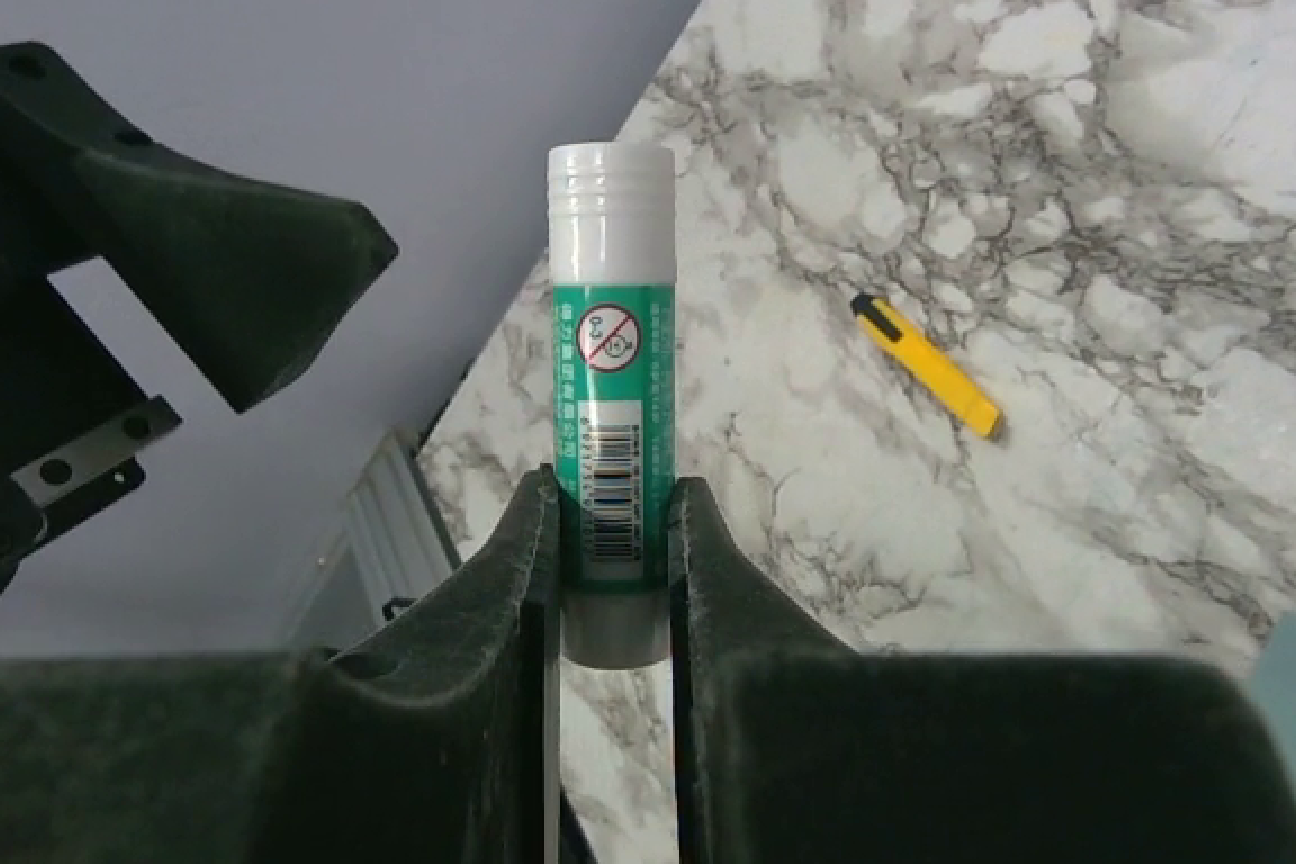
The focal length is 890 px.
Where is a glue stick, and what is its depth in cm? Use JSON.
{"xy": [615, 365], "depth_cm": 13.1}
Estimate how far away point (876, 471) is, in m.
0.408
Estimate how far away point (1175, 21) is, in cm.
36.6
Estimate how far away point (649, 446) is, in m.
0.133
